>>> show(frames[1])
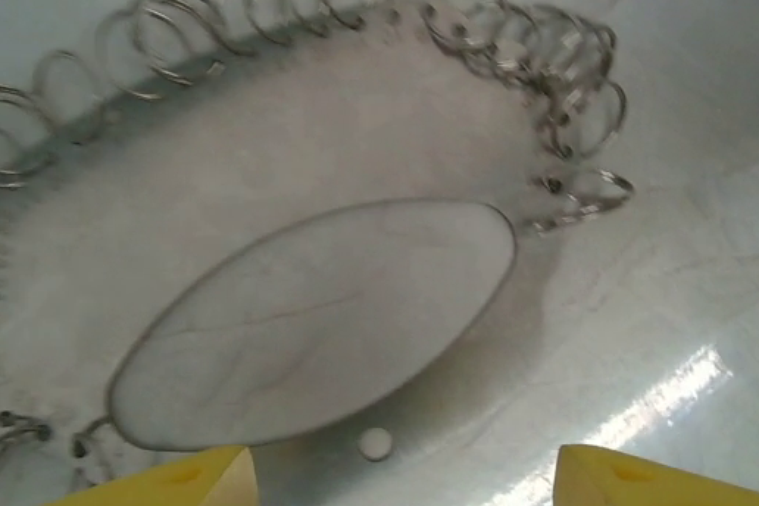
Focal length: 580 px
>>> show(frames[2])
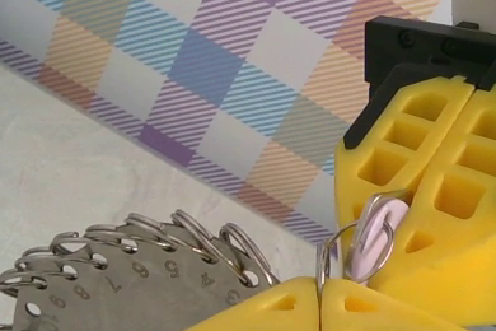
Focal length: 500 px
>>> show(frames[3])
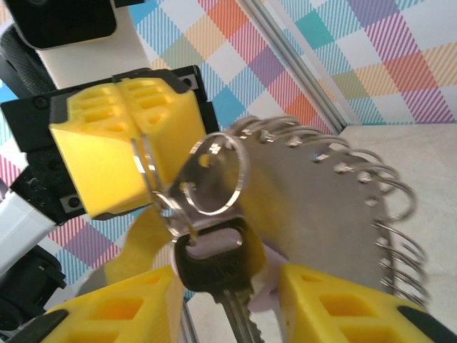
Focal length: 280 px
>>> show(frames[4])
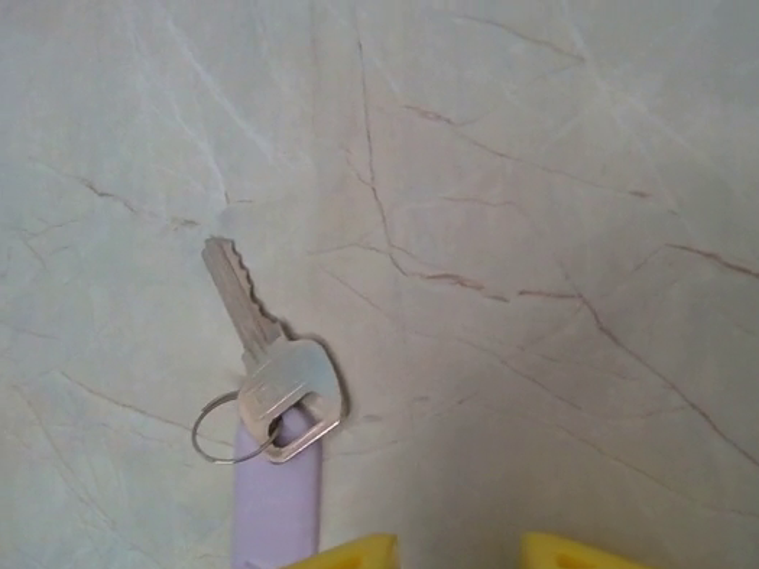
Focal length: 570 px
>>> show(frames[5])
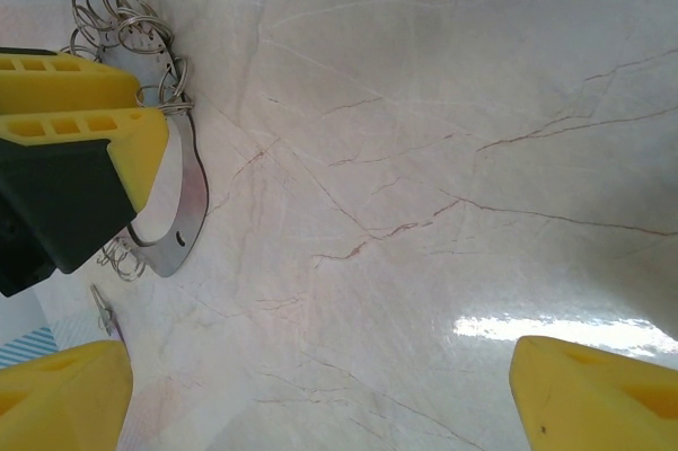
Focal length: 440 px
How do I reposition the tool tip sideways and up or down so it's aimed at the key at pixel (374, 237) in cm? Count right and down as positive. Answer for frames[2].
(1.1, -0.3)
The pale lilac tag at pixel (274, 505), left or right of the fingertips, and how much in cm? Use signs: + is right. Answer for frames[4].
-3.8
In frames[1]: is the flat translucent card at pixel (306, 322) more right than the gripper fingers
no
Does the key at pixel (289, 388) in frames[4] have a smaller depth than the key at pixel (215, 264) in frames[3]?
no
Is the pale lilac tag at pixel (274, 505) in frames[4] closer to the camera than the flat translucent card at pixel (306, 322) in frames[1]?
yes
